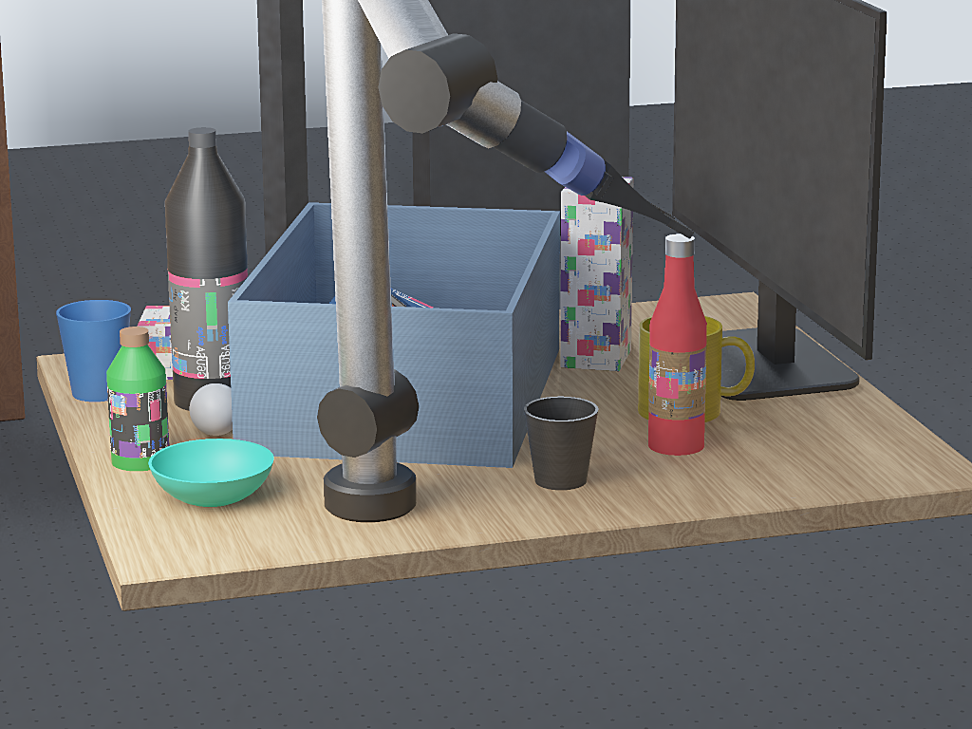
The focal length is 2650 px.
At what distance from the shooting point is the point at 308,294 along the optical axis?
122.98 inches

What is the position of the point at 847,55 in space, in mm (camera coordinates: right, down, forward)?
(375, -321, 2749)

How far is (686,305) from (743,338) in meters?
0.401

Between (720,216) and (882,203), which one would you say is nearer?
(720,216)

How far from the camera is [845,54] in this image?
9.035ft

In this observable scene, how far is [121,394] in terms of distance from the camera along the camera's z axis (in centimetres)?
274.7

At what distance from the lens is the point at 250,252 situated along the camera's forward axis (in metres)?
6.369

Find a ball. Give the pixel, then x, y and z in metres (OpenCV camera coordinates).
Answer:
[212,409], at (-0.294, 0.048, 2.840)

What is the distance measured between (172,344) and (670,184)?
4.119 m

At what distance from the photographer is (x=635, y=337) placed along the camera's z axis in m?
3.190

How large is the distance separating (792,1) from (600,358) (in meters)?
0.476

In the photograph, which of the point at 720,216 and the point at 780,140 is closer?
the point at 780,140

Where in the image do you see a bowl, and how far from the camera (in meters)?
(211,470), 2.739 meters

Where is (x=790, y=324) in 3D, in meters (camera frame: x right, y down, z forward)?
(0.351, -0.046, 3.049)

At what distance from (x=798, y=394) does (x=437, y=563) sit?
596mm

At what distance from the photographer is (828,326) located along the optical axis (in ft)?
9.410

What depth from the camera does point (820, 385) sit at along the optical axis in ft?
9.813

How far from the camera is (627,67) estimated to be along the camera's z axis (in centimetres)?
640.2

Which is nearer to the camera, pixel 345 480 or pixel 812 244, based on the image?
pixel 345 480
